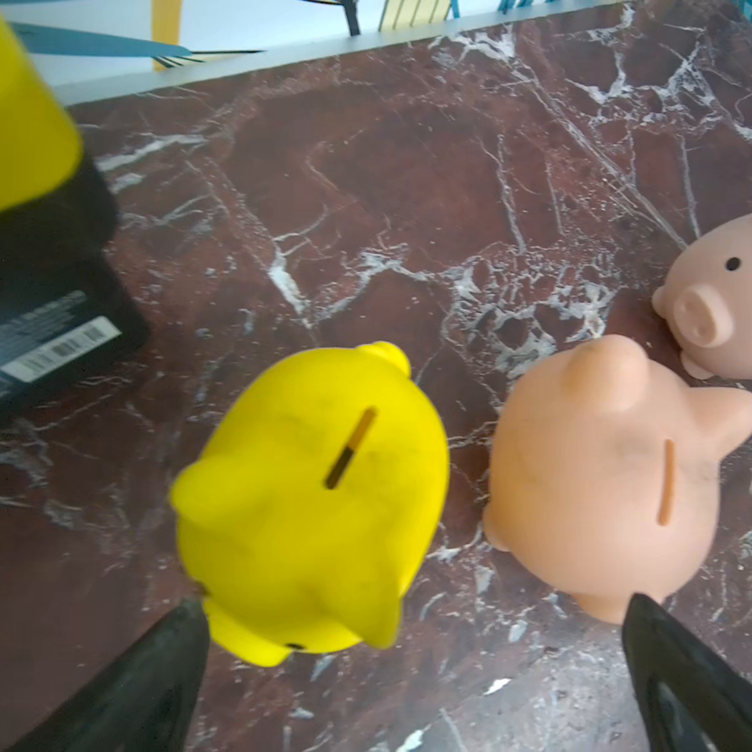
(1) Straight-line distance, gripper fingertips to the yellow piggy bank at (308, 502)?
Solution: roughly 5.4 centimetres
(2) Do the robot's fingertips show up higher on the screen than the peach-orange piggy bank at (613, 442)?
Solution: no
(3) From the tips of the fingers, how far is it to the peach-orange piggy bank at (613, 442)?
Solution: roughly 11.9 centimetres
